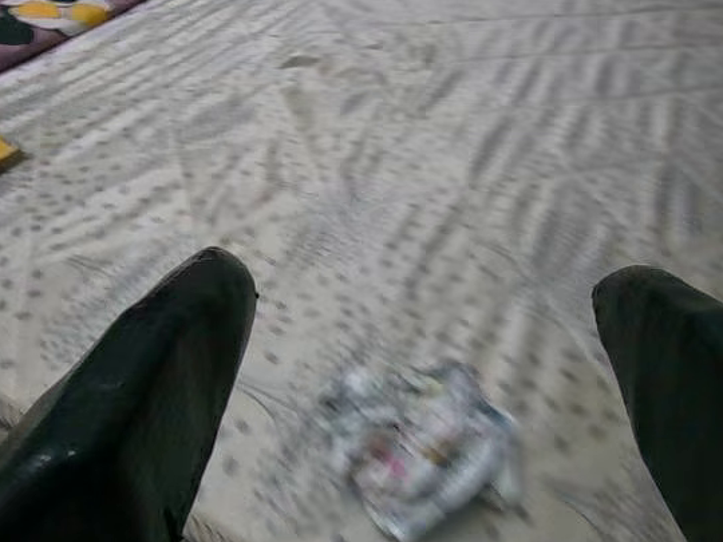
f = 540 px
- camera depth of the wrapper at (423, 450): 26 cm.
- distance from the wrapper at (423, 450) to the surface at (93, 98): 41 cm.
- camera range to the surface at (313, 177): 40 cm.
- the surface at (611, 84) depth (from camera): 51 cm.
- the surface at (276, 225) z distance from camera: 36 cm.
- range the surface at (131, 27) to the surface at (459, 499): 56 cm.
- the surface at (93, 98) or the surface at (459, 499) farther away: The surface at (93, 98).
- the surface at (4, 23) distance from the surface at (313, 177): 37 cm.
